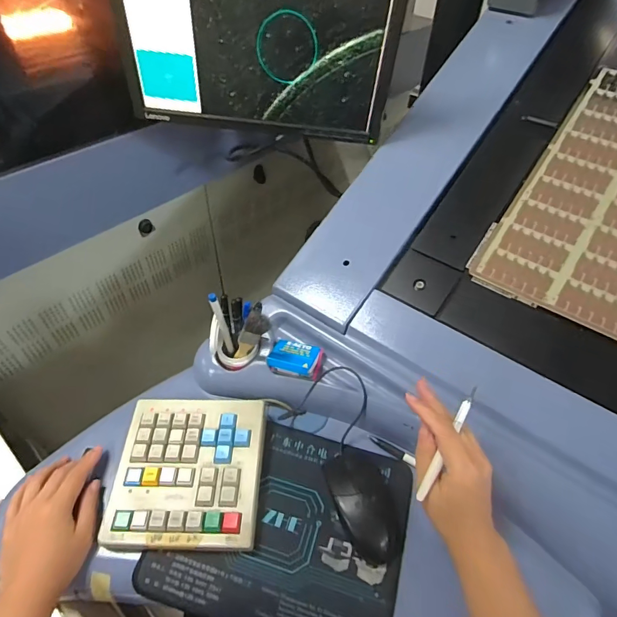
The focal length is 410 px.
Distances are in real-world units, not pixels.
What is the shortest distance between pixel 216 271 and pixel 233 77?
1.992 feet

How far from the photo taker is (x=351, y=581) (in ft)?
1.353

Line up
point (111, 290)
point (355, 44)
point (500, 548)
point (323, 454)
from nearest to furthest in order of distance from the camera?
point (500, 548)
point (323, 454)
point (355, 44)
point (111, 290)

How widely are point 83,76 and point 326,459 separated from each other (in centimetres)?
106.3

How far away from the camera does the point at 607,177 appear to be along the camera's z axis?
1.758ft

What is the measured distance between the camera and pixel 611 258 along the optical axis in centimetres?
49.2

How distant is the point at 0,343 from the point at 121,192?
15.05 inches

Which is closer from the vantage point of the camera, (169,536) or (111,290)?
(169,536)

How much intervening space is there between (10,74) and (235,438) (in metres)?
0.985

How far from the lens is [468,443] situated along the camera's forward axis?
38.0 centimetres

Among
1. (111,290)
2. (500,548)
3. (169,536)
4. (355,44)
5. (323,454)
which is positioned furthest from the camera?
(111,290)

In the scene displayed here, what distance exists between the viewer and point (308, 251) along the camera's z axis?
0.597 m

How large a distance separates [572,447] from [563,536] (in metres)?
0.095

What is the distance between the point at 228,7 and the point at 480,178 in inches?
15.79

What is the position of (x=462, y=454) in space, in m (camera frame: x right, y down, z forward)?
(0.134, 0.127, 0.362)

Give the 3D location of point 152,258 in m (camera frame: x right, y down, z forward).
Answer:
(-0.358, -0.116, 0.953)

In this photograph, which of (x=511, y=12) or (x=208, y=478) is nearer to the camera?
(x=208, y=478)

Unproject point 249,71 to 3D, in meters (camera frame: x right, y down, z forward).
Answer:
(-0.083, -0.335, 0.585)

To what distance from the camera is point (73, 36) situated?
3.988ft

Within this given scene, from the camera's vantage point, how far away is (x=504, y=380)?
521 millimetres

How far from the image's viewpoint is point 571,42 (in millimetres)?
646

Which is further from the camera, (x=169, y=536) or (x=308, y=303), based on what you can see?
(x=308, y=303)

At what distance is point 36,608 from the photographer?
0.379m
